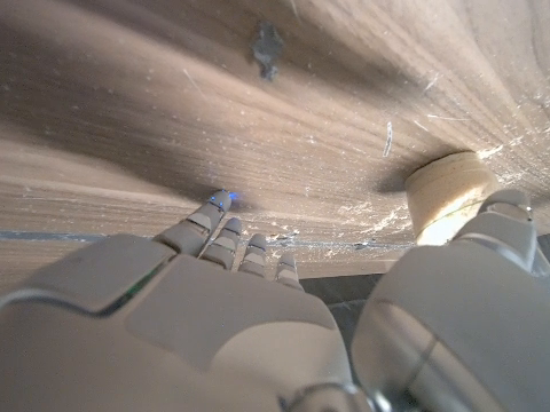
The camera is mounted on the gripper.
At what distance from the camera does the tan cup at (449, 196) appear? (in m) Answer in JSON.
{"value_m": 0.19}
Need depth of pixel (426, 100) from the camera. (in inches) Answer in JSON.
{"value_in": 6}
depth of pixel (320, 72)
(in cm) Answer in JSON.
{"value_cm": 11}
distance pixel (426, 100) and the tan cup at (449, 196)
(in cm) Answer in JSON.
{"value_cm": 8}
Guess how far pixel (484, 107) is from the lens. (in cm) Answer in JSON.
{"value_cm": 15}
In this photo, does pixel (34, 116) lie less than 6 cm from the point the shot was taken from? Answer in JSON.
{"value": false}
